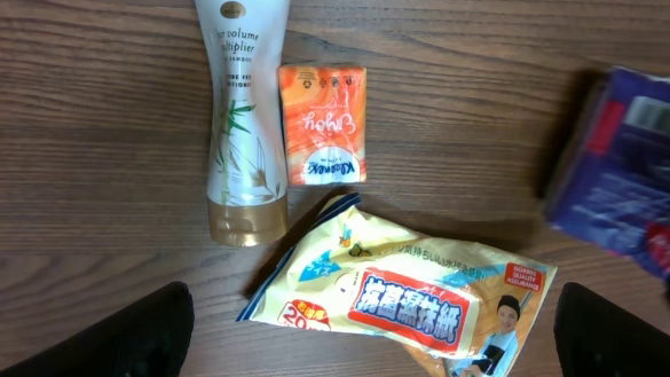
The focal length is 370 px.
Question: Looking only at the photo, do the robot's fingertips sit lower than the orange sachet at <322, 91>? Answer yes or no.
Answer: Yes.

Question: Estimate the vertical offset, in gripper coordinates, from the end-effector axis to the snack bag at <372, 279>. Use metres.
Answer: The gripper should go 0.12 m down.

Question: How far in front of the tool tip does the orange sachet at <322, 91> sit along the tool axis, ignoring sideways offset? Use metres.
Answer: About 0.15 m, forward only.

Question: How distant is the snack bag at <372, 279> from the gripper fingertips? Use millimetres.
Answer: About 178 mm from the snack bag at <372, 279>.

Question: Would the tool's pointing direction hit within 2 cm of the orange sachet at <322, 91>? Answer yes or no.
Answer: no

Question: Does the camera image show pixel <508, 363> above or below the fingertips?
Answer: Pixel <508, 363> appears below the fingertips in the camera image.

